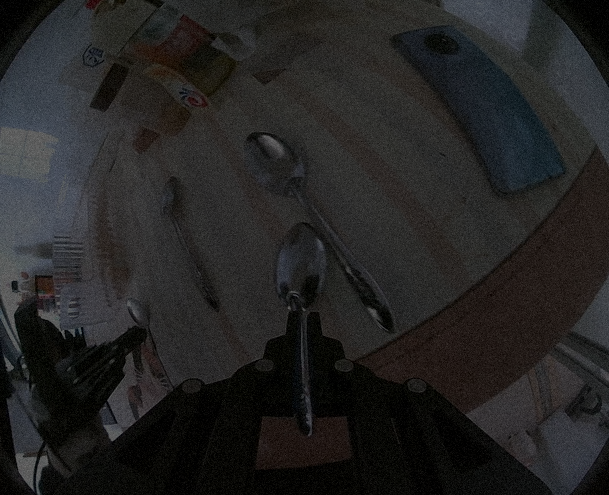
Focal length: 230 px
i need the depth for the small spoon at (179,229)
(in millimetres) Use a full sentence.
The distance between the camera and the small spoon at (179,229) comes out to 204mm.

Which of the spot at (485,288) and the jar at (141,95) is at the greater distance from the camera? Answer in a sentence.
Of the spot at (485,288) and the jar at (141,95), the more remote from the camera is the jar at (141,95).

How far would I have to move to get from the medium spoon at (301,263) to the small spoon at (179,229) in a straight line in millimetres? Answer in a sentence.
The small spoon at (179,229) lies at a distance from the medium spoon at (301,263) of about 139mm.

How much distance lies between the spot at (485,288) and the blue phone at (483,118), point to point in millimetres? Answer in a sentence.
Going straight from the spot at (485,288) to the blue phone at (483,118) covers 104mm.

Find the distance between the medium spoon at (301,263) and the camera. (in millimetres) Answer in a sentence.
The estimated depth of the medium spoon at (301,263) from the camera is 141mm.

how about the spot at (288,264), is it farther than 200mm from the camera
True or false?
false

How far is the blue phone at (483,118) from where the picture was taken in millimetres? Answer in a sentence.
By my estimate, the blue phone at (483,118) is 94mm from the camera.

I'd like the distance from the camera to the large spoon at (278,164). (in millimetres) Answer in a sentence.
From where the picture was taken, the large spoon at (278,164) is about 145mm away.

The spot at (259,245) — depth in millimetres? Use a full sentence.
The distance between the camera and the spot at (259,245) comes out to 166mm.

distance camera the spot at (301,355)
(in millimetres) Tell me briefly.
The depth at the spot at (301,355) is 86mm.

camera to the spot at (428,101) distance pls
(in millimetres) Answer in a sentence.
The range from the camera to the spot at (428,101) is 116mm.

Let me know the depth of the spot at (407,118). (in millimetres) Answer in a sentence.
The range from the camera to the spot at (407,118) is 123mm.

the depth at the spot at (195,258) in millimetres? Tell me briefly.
The depth at the spot at (195,258) is 196mm.

